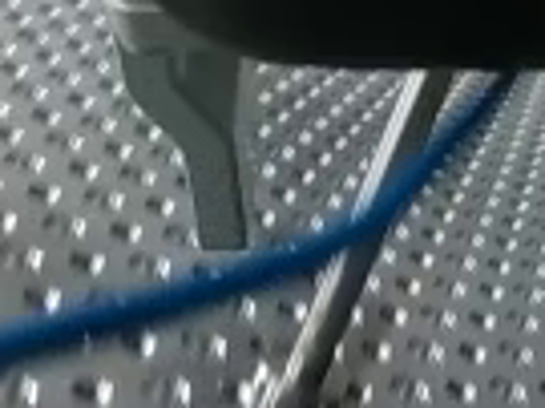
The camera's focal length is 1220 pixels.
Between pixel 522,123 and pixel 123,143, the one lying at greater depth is pixel 522,123.
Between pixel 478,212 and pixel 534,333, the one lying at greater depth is pixel 478,212.
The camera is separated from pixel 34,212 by 26.3 cm.
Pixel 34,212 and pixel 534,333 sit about 12.4 cm from each other.
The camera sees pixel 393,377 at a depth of 25.4 cm.
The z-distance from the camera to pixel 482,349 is 28.1 cm.
